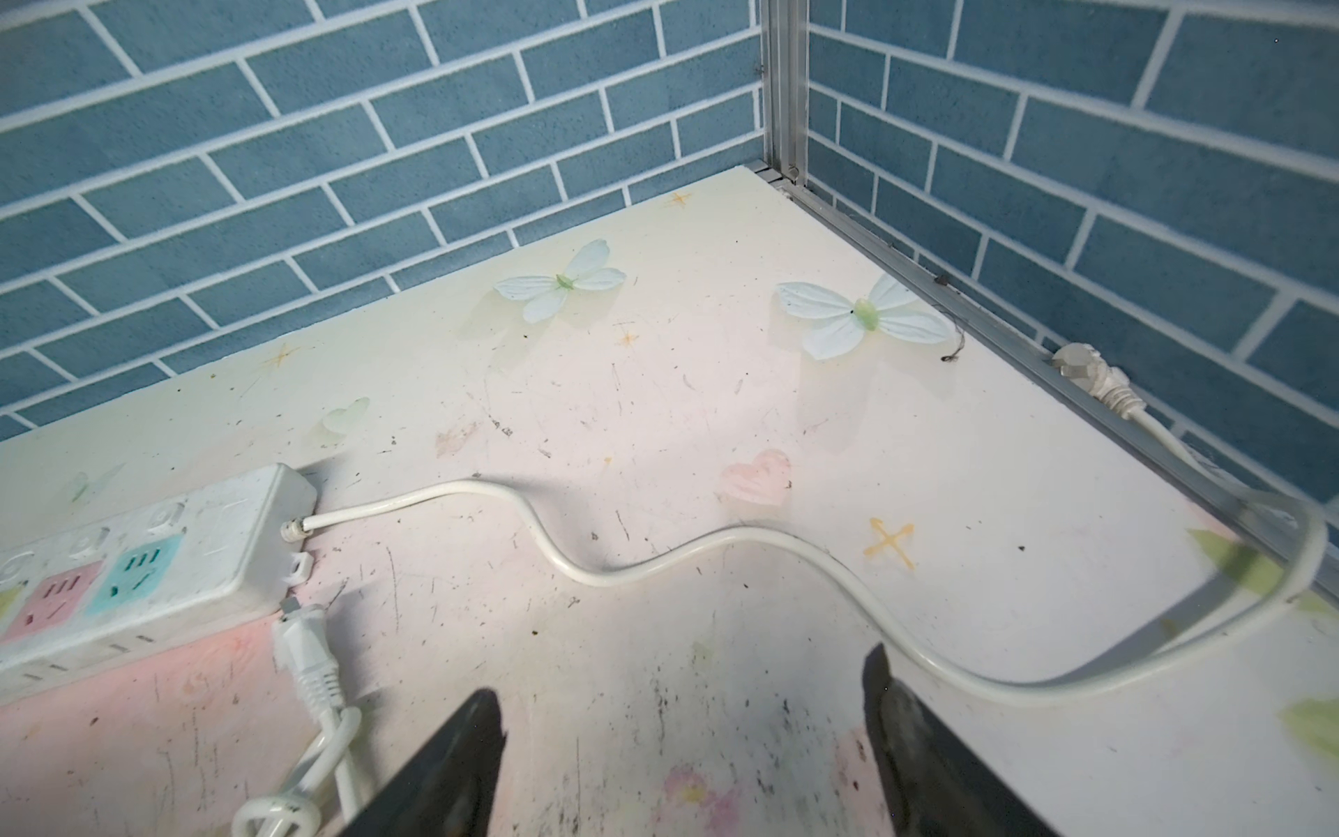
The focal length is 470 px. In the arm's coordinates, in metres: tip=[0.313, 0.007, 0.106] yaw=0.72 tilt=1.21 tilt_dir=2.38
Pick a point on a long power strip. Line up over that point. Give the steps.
Long power strip: at (183, 568)
Going straight down, the gripper lands at: (736, 785)
Error right in the picture ≈ -0.266 m
Error up in the picture ≈ 0.082 m
Picture right, in the arm's axes = (cos(yaw), sin(yaw)) = (cos(0.72), sin(0.72)) = (0.752, 0.659)
Picture up, in the arm's axes = (-sin(yaw), cos(yaw)) = (-0.659, 0.752)
Move = error right * picture right + error up * picture up = -0.266 * (0.752, 0.659) + 0.082 * (-0.659, 0.752) = (-0.254, -0.114) m
Target = tip + move = (0.313, 0.007) + (-0.254, -0.114) = (0.059, -0.107) m
Distance to move = sqrt((-0.254)^2 + (-0.114)^2) = 0.278 m
Already lined up (within 0.02 m)? 0.278 >= 0.02, so no
